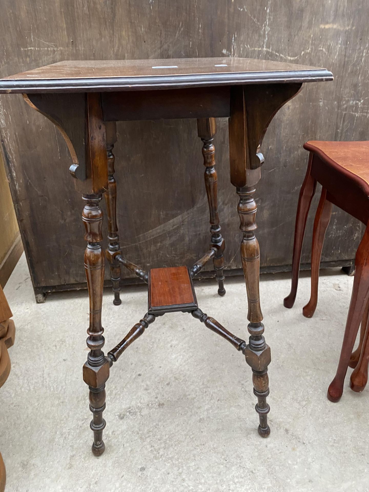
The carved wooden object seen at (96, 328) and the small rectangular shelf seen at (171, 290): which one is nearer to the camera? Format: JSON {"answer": "carved wooden object"}
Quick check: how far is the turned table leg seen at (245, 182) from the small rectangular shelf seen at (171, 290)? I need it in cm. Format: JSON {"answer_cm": 39.8}
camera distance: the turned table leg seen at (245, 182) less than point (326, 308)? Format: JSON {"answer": true}
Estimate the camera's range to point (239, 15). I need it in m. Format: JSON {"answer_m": 1.343}
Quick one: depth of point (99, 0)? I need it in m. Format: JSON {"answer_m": 1.297}
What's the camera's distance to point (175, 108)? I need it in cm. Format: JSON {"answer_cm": 97.5}
